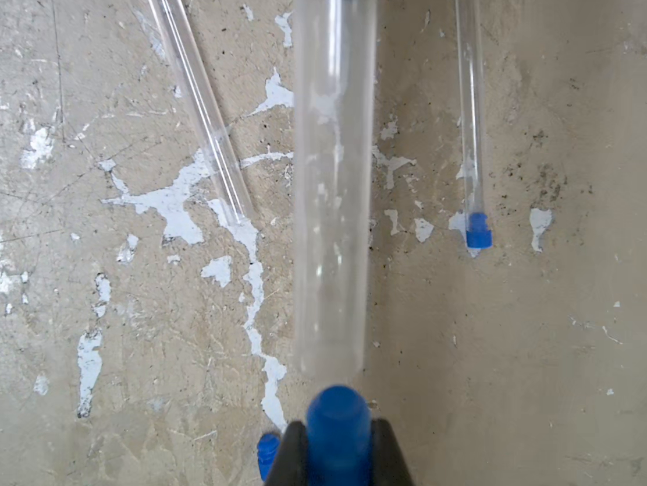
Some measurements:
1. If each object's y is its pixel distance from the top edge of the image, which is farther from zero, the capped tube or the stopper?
The stopper.
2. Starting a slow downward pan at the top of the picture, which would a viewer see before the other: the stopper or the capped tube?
The capped tube.
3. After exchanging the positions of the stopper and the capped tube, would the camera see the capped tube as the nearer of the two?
Yes.
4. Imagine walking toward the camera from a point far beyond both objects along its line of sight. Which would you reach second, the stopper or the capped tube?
The stopper.
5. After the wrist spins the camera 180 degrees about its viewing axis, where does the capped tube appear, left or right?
Left.
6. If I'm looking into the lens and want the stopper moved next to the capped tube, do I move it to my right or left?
Left.
